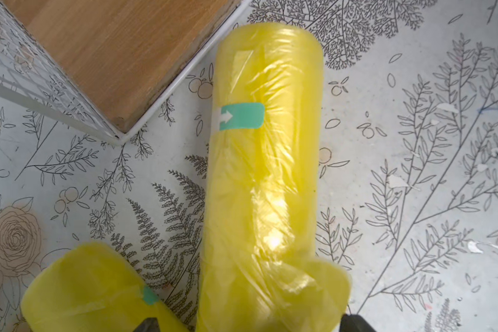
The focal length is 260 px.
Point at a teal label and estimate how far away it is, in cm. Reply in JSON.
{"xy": [240, 115], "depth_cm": 11.1}
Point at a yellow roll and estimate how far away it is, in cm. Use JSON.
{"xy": [88, 299], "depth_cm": 11.1}
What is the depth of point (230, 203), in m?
0.106
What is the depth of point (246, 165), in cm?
10.7
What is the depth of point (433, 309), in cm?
12.9
